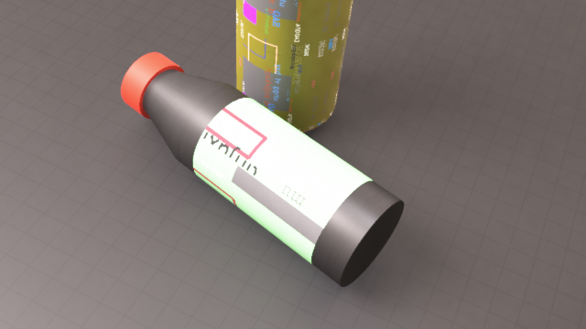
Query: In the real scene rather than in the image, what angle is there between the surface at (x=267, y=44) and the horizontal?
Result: 90°
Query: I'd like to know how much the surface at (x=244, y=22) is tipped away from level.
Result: 90°
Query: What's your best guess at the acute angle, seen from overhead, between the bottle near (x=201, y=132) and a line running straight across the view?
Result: 41°
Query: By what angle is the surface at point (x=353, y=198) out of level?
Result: 4°
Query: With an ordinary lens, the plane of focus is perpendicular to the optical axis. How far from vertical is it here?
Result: 51°
